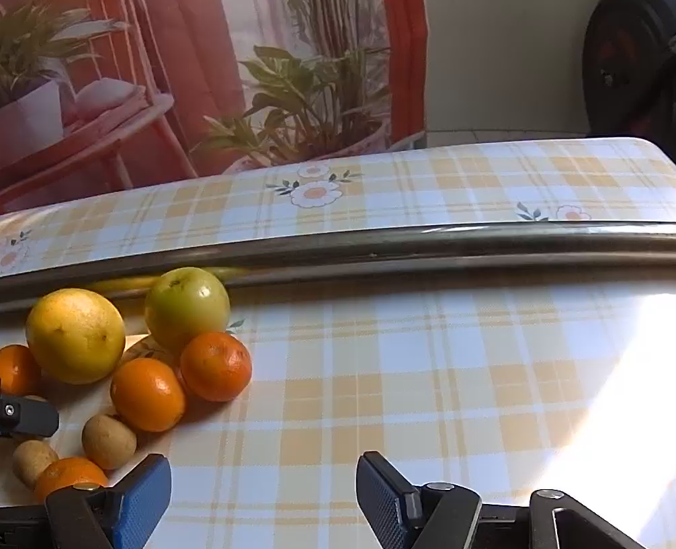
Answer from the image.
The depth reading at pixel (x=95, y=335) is 23.8 centimetres.
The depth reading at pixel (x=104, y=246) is 35.9 centimetres.
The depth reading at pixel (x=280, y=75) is 76.4 centimetres.
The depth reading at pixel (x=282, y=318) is 28.4 centimetres.
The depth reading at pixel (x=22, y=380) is 23.9 centimetres.
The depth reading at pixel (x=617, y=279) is 28.1 centimetres.
